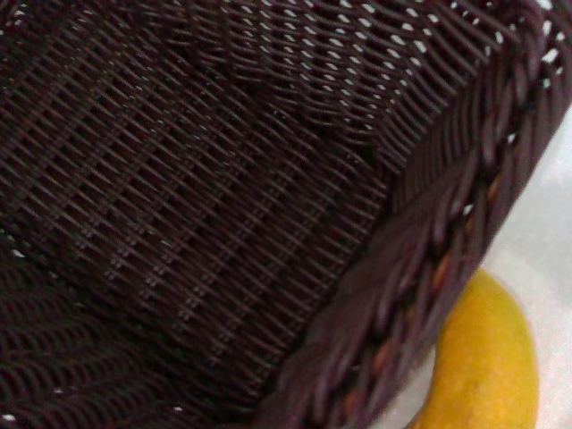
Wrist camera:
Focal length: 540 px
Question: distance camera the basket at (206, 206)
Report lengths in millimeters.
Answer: 236 mm

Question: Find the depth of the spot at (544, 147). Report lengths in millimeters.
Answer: 125 mm

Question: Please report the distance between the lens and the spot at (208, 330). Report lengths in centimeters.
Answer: 22.2 cm

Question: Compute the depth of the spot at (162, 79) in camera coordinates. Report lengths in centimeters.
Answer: 25.7 cm

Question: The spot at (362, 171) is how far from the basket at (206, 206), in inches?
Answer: 2.7 in

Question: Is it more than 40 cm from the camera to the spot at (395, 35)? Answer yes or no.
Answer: no

